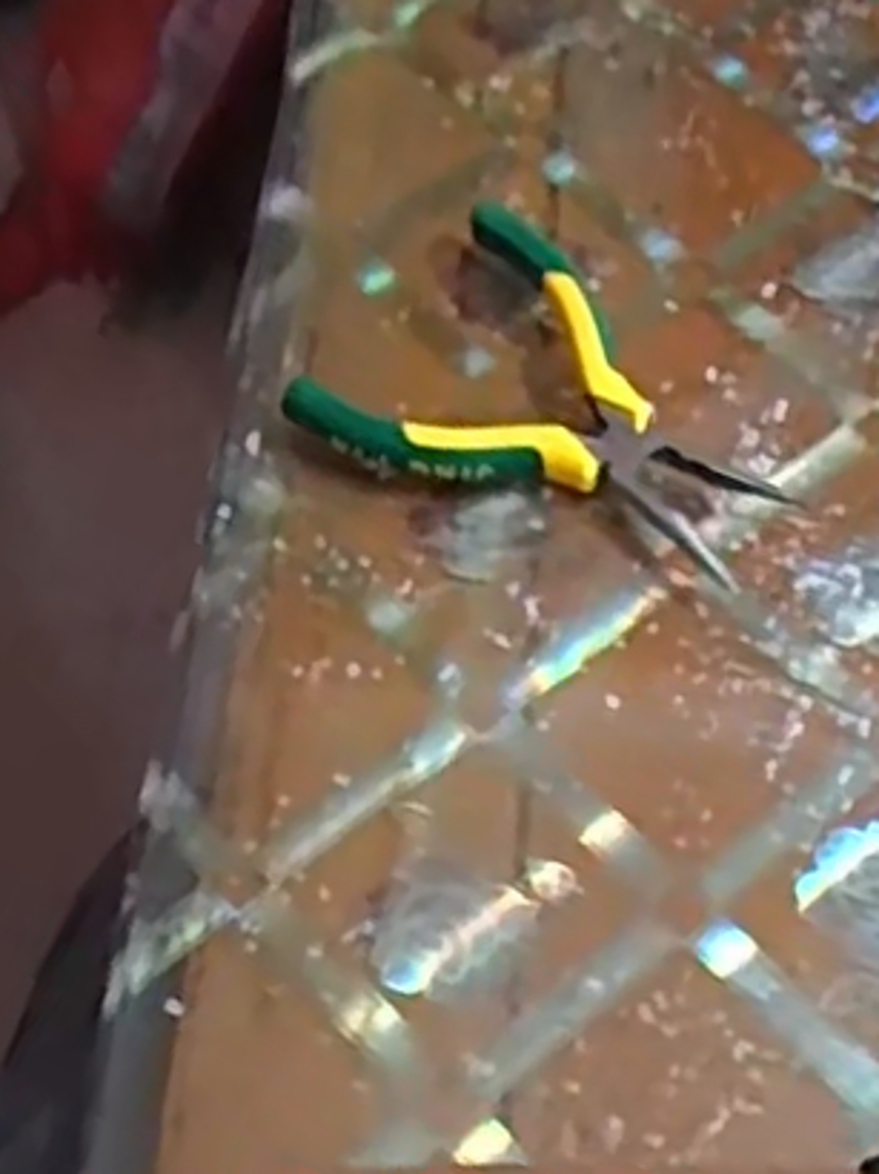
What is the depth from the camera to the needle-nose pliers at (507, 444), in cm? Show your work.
Edges: (490, 203), (783, 503)
Physical size across the line of sight ≈ 13.3 cm
Size in the image = sqrt((783 - 490)^2 + (503 - 203)^2) = 419 px
Focal length ≈ 1630 px
Distance from the camera = focal length * physical size / size in the image = 1630 * 13.3 / 419 = 51.7 cm
